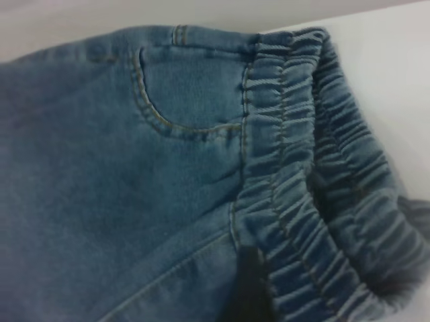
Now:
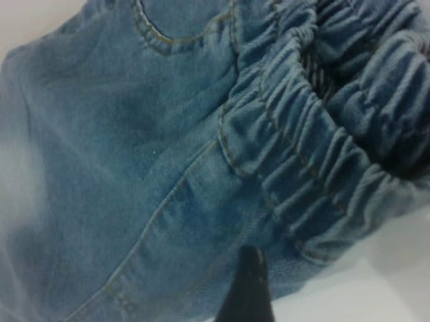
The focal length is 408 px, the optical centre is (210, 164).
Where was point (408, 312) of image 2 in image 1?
out of view
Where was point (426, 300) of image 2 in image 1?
out of view
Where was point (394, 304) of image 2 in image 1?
out of view
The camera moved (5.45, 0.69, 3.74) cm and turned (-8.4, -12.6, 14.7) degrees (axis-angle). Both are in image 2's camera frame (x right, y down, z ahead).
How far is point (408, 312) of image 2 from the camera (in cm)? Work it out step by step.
Match in image 1: out of view, so can't triangulate
Estimated depth ≈ 19.0 cm
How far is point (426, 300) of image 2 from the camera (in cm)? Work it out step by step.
Match in image 1: out of view, so can't triangulate
Estimated depth ≈ 18.5 cm
